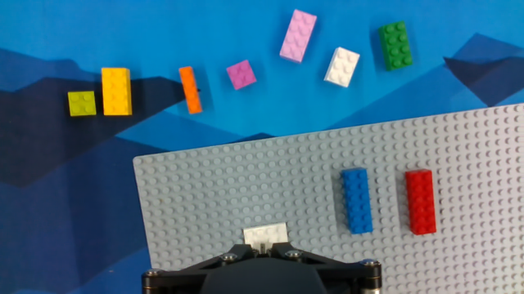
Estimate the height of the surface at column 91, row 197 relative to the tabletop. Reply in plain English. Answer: It's 0.0 centimeters up.
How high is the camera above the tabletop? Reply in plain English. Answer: The camera is at 27.6 centimeters.
